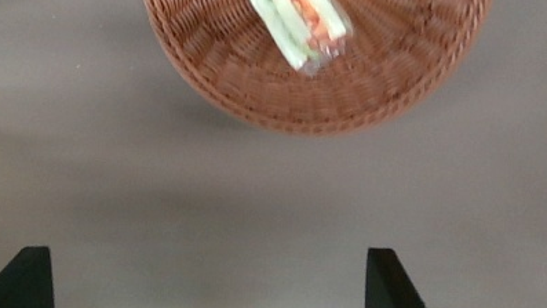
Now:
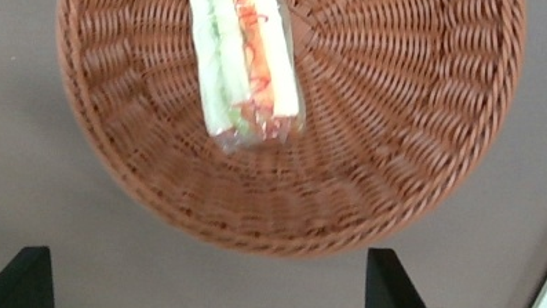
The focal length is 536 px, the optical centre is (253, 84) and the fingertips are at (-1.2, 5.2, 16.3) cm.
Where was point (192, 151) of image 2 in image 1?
[282, 78]
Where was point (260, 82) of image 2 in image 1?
[312, 21]
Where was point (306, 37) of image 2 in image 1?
out of view
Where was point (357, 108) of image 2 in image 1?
out of view
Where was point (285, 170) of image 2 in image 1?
[354, 64]
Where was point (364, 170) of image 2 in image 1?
[410, 39]
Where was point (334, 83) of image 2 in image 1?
out of view
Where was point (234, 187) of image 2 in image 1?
[323, 91]
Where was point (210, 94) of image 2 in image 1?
[283, 42]
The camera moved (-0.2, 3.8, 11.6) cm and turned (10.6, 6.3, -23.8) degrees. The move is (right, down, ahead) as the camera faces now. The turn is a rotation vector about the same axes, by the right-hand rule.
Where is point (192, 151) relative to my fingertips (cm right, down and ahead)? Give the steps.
In image 1: (282, 78)
Lens distortion: small
Without the rotation = (282, 78) rotated by (-10.6, -6.3, 23.8) degrees = (204, 176)
Shift in y = 176 − 151 = 25 px
Pixels from centre = 176 − 84 = 92 px
Depth = (focal length × move down − pixels from centre × move ahead) ÷ shift = (536 × 3.8 − 92 × 11.6) ÷ 25 = (2036.8 − 1067.2) ÷ 25 = 969.6 ÷ 25 = 38.8 cm
Right of the camera = (x − centre x) × depth ÷ focal length = (192 − 253) × 38.8 ÷ 536 = -4.4 cm
Down from the camera = (y − centre y) × depth ÷ focal length = (151 − 84) × 38.8 ÷ 536 = 4.8 cm
From the fingertips = (right, down, depth) − fingertips = (-4.4, 4.8, 38.8) − (-1.2, 5.2, 16.3) = (-3.2, -0.4, 22.5) cm
Between the fingers? no
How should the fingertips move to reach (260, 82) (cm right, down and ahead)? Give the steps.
In image 1: (312, 21)
Lens distortion: small
Without the rotation = (312, 21) rotated by (-10.6, -6.3, 23.8) degrees = (254, 135)
Shift in y = 135 − 82 = 53 px
Pixels from centre = 135 − 84 = 51 px
Depth = (focal length × move down − pixels from centre × move ahead) ÷ shift = (536 × 3.8 − 51 × 11.6) ÷ 53 = (2036.8 − 591.6) ÷ 53 = 1445.2 ÷ 53 = 27.3 cm
Right of the camera = (x − centre x) × depth ÷ focal length = (260 − 253) × 27.3 ÷ 536 = 0.4 cm
Down from the camera = (y − centre y) × depth ÷ focal length = (82 − 84) × 27.3 ÷ 536 = -0.1 cm
From the fingertips = (right, down, depth) − fingertips = (0.4, -0.1, 27.3) − (-1.2, 5.2, 16.3) = (1.6, -5.3, 11.0) cm
Between the fingers? no
